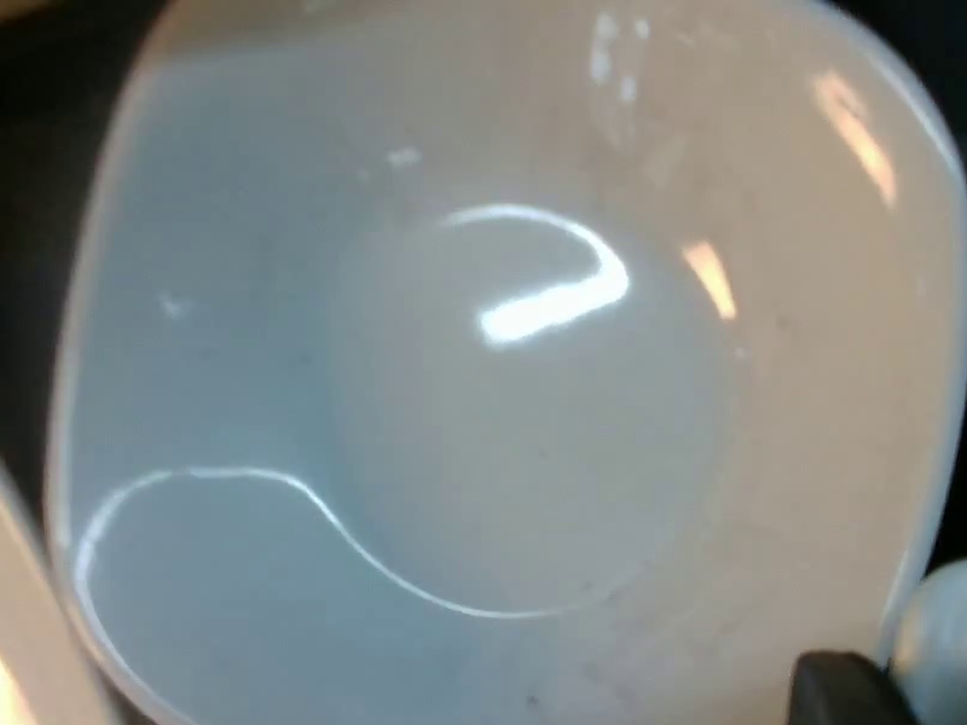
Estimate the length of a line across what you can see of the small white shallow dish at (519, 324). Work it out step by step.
Actual size ≈ 13.0 cm
Edge pixels: (52, 433), (956, 433)
Size in the image = 956 - 52 = 904 px
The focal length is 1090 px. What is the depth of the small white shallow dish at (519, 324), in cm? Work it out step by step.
Depth = focal length * actual size / size in the image = 1090 * 13.0 / 904 = 15.7 cm
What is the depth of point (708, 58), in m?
0.15
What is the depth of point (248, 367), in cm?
17.4
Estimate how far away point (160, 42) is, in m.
0.15
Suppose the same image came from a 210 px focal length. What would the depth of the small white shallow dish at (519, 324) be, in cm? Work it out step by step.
Depth = focal length * actual size / size in the image = 210 * 13.0 / 904 = 3.0 cm
